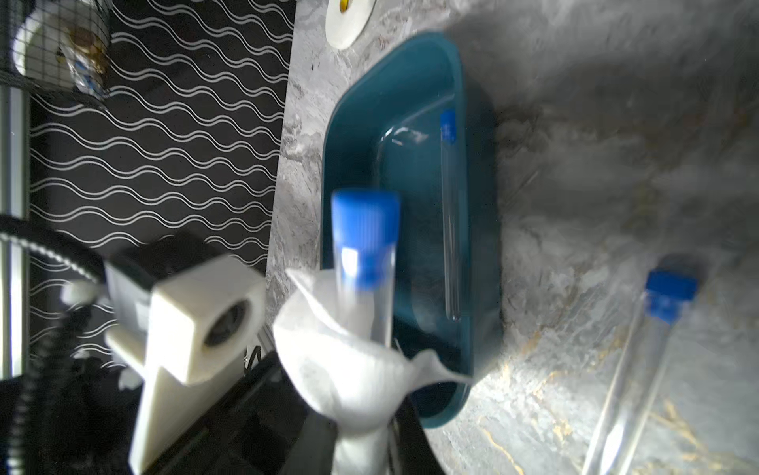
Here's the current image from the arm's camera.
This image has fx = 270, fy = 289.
Question: Figure out the three-component gripper-frame offset to the teal tray at (410,103).
Options: 4cm left / 8cm up / 21cm forward | 4cm right / 8cm up / 21cm forward | 4cm right / 8cm down / 21cm forward | 4cm left / 8cm down / 21cm forward
Answer: 4cm right / 8cm up / 21cm forward

